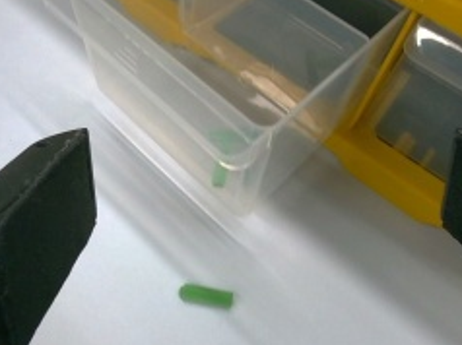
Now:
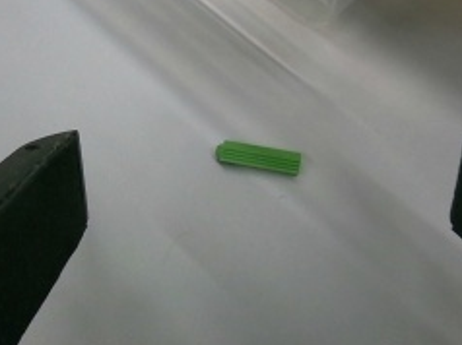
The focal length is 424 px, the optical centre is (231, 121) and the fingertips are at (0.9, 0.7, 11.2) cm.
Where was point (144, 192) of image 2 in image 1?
[130, 318]
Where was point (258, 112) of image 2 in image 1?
[207, 263]
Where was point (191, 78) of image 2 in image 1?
[164, 237]
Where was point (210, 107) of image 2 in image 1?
[176, 258]
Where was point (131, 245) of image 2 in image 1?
out of view
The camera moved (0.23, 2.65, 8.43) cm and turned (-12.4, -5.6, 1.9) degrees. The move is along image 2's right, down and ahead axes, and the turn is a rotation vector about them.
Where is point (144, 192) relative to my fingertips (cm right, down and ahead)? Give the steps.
Match in image 1: (130, 318)
Lens distortion: small
With the camera's turn undone = (130, 318) rotated by (12.4, 5.6, -1.9) degrees = (183, 215)
Shift in x = 183 - 144 = 39 px
Pixels from centre = 183 - 231 = -48 px
Depth = (focal length * move right - pixels from centre * move ahead) / shift = (424 * 0.23 - (-48) * 8.43) / 39 = (97.52 - (-404.64)) / 39 = 502.16 / 39 = 12.9 cm
Right of the camera = (x - centre x) * depth / focal length = (144 - 231) * 12.9 / 424 = -2.6 cm
Down from the camera = (y - centre y) * depth / focal length = (192 - 121) * 12.9 / 424 = 2.2 cm
Offset = (right, down, depth) - fingertips = (-2.6, 2.2, 12.9) - (0.9, 0.7, 11.2) = (-3.5, 1.5, 1.7) cm
Would closing now pinch that exact spot? no
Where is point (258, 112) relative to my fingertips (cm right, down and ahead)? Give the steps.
Match in image 1: (207, 263)
Lens distortion: small
With the camera's turn undone = (207, 263) rotated by (12.4, 5.6, -1.9) degrees = (252, 166)
Shift in y = 166 - 112 = 54 px
Pixels from centre = 166 - 121 = 45 px
Depth = (focal length * move down - pixels from centre * move ahead) / shift = (424 * 2.65 - 45 * 8.43) / 54 = (1123.6 - 379.35) / 54 = 744.25 / 54 = 13.8 cm
Right of the camera = (x - centre x) * depth / focal length = (258 - 231) * 13.8 / 424 = 0.9 cm
Down from the camera = (y - centre y) * depth / focal length = (112 - 121) * 13.8 / 424 = -0.3 cm
Offset = (right, down, depth) - fingertips = (0.9, -0.3, 13.8) - (0.9, 0.7, 11.2) = (0.0, -1.0, 2.6) cm
Would closing now pinch that exact spot? no
